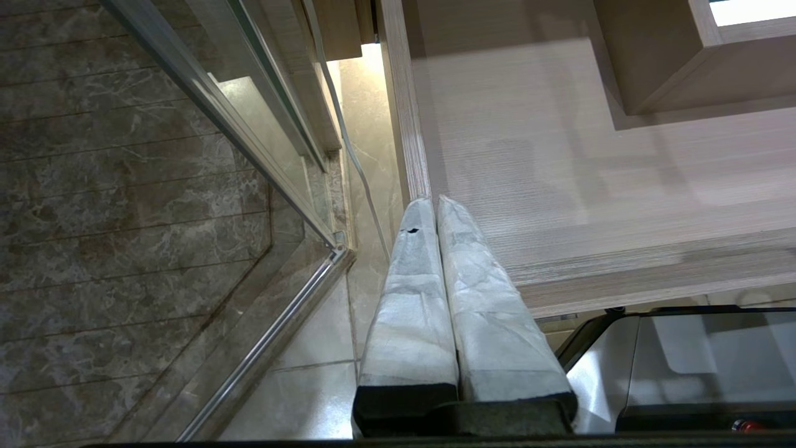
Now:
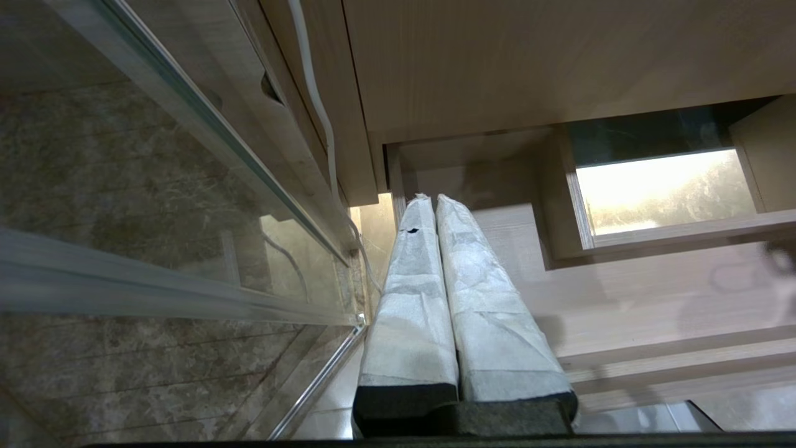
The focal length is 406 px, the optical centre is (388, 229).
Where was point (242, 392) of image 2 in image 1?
[176, 342]
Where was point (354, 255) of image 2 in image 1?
[333, 157]
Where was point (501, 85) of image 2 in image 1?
out of view
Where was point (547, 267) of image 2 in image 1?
[618, 126]
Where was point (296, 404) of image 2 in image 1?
[248, 356]
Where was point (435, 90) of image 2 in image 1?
out of view
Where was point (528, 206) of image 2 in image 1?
[579, 42]
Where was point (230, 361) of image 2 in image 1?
[162, 300]
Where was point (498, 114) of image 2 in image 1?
out of view
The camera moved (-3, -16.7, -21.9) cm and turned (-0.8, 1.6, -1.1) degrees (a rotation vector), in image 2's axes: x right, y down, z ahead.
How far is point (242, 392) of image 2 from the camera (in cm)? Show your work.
In image 1: (176, 342)
Lens distortion: small
Without the rotation = (176, 342) rotated by (0.8, -1.6, 1.1) degrees = (160, 333)
Parallax in x = 160 - 242 = -82 px
Pixels from centre = 160 - 388 = -228 px
Depth = (focal length * move right - pixels from centre * move ahead) / parallax = (406 * (-3) - (-228) * (-21.9)) / (-82) = (-1218 - 4993.2) / (-82) = -6211.2 / (-82) = 75.7 cm
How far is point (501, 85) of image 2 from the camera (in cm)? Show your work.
In image 1: out of view, so can't triangulate
Depth ≈ 40.2 cm
